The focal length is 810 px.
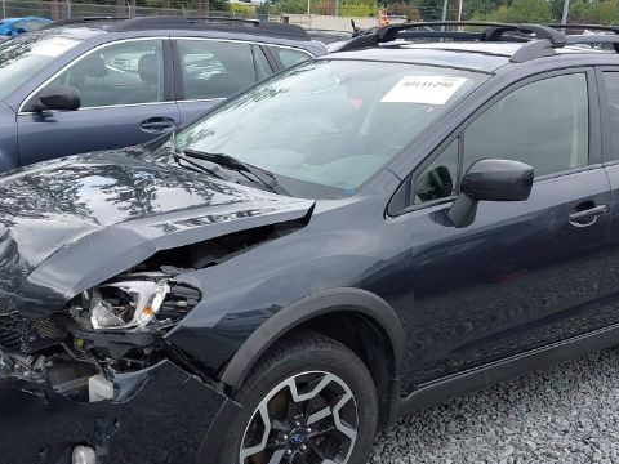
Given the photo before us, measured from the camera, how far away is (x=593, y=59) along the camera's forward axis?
3.98m

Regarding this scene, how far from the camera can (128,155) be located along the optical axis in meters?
3.92

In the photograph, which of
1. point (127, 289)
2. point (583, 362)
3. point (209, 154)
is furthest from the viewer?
point (583, 362)

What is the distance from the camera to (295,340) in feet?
9.23

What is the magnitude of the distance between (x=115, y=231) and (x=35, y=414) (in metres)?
0.63

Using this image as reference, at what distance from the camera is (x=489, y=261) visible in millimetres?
3325

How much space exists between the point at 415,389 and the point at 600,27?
2.71 meters

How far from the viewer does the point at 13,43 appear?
21.5 feet

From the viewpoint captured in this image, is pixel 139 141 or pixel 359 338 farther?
pixel 139 141

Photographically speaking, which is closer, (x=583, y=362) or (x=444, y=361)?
(x=444, y=361)

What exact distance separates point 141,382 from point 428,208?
4.44ft

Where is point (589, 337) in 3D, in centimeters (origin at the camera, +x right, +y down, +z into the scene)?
(137, 51, 391)

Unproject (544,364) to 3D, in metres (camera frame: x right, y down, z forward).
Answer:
(1.10, 0.62, 3.75)

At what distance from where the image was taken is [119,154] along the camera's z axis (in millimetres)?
3948

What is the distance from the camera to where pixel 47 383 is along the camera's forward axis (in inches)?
97.6

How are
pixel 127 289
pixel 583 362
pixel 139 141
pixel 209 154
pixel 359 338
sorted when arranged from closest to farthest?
pixel 127 289, pixel 359 338, pixel 209 154, pixel 583 362, pixel 139 141

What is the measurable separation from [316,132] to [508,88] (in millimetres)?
855

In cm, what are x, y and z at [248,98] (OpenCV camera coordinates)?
(-31, -68, 426)

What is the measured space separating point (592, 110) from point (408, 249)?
1.44m

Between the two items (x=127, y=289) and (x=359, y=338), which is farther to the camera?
(x=359, y=338)

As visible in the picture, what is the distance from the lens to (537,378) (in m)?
4.40

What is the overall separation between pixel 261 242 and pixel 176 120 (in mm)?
3593

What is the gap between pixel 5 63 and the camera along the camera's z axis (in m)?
6.14
